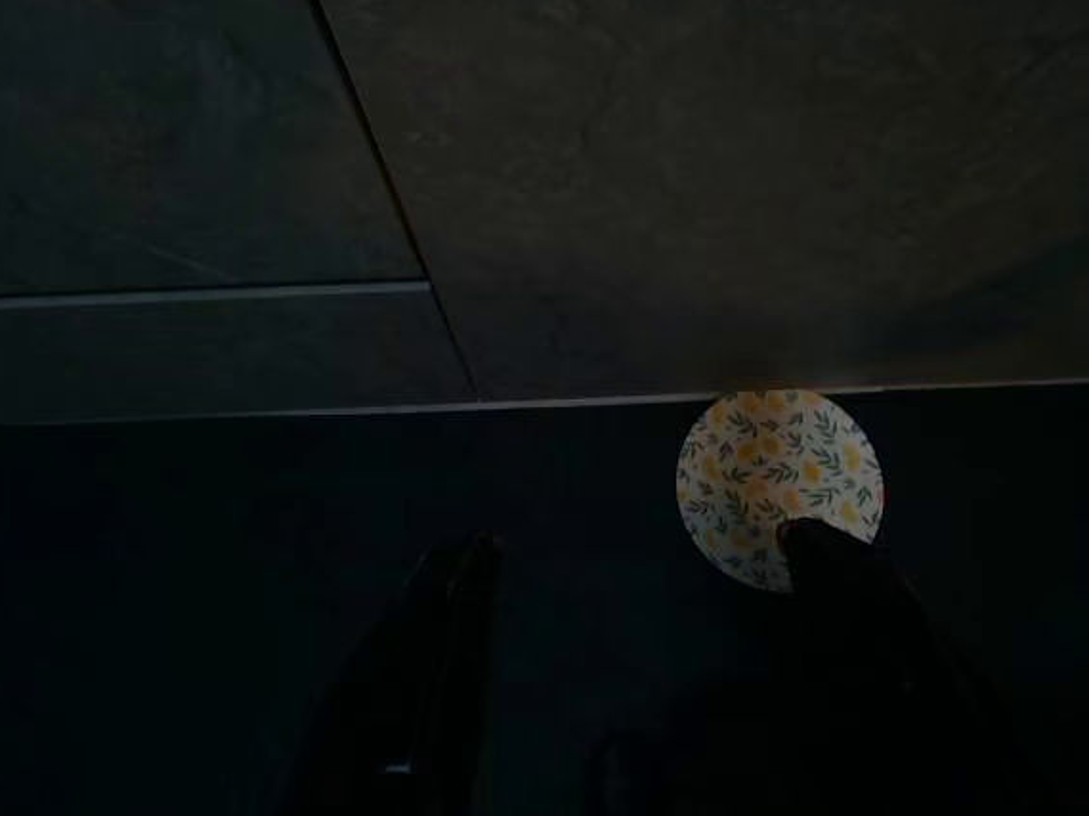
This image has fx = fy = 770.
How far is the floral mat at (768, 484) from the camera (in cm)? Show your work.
Physical span ≈ 19.1 cm
Endpoints: (687, 530), (864, 432)
Apparent span = √((864 − 687)² + (530 − 432)²) = 202 px
Distance = focal length × physical span ÷ apparent span = 770 × 19.1 ÷ 202 = 72.8 cm
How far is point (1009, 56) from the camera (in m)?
0.247
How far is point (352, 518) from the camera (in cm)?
70.1
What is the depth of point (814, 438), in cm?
72.2
